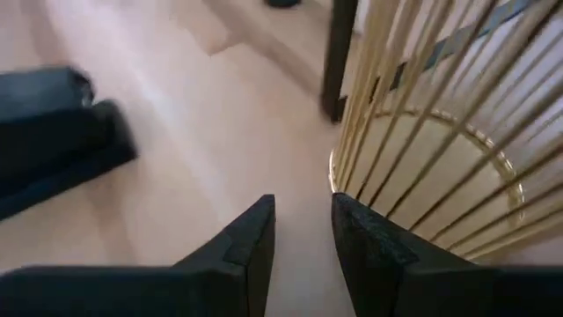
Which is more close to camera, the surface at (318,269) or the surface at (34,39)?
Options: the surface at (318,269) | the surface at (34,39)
the surface at (318,269)
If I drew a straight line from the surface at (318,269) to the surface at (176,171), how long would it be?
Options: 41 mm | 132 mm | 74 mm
74 mm
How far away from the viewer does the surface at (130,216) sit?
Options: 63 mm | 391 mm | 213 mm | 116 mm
116 mm
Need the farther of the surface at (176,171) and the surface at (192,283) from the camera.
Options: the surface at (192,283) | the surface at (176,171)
the surface at (176,171)
